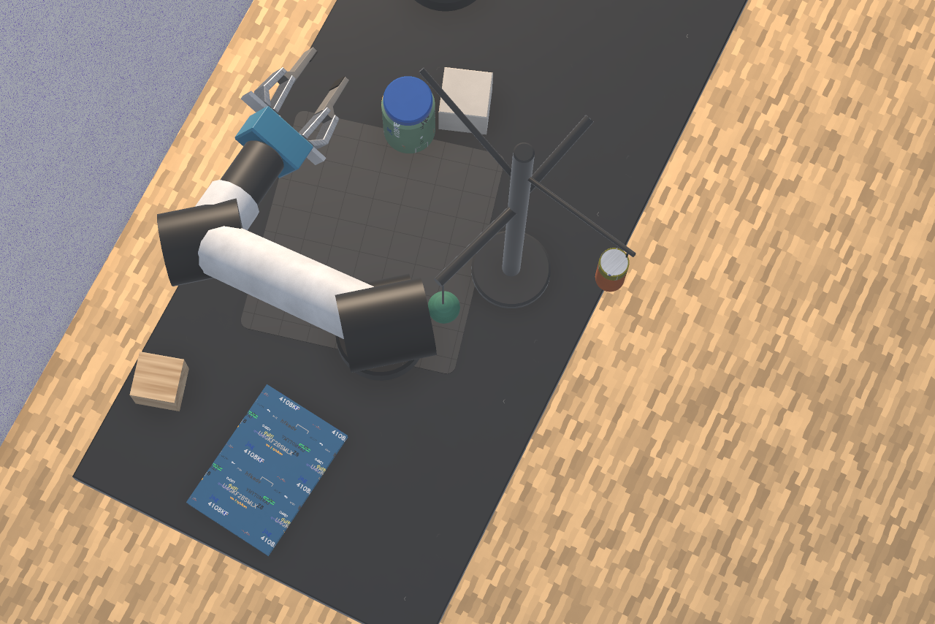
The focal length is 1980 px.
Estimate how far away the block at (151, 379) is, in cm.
247.5
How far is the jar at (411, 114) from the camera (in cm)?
258.9
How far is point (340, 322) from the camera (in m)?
2.160
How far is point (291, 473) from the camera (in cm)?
250.9
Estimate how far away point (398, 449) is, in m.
2.529
